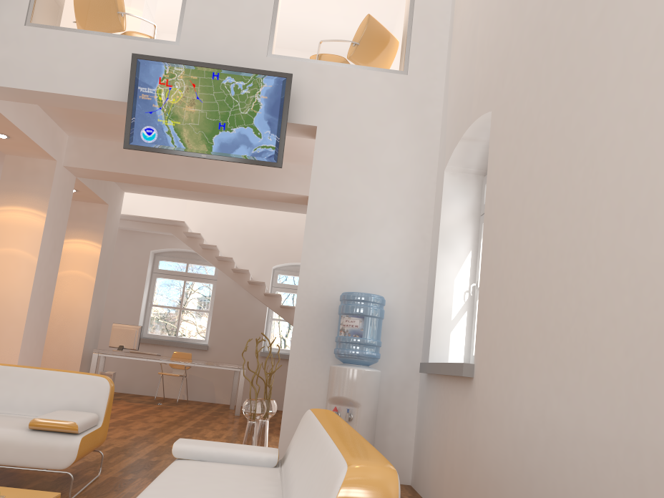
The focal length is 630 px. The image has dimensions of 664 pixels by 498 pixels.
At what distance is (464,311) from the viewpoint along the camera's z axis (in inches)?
205

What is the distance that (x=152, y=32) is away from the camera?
5808 millimetres

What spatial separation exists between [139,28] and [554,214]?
175 inches

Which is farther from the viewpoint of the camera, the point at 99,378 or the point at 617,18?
the point at 99,378

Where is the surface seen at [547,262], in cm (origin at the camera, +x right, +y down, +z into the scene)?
(97, 6, 286)

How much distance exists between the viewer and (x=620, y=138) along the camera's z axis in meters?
2.31

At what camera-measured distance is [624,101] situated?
232 cm

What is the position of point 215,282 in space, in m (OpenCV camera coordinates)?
(-2.24, 0.64, 12.13)

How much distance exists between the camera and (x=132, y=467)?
15.2 ft

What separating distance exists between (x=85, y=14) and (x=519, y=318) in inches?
190

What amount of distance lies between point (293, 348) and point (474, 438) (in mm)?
2089

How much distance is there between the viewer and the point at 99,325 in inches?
404

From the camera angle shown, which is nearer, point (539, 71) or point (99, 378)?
point (539, 71)

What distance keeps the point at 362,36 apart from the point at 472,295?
262 centimetres

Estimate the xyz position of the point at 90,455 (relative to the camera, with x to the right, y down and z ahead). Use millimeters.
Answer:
(-1880, 1607, 4917)

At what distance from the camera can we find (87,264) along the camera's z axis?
9.82 metres

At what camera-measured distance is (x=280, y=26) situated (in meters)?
5.89

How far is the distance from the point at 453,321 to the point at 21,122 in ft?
16.4

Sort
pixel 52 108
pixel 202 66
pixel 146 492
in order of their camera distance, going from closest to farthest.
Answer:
pixel 146 492
pixel 202 66
pixel 52 108

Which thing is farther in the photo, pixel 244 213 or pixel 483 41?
pixel 244 213

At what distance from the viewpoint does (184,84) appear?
5.49 metres

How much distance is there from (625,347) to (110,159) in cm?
721

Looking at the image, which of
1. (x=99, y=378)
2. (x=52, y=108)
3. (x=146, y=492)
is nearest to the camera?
(x=146, y=492)
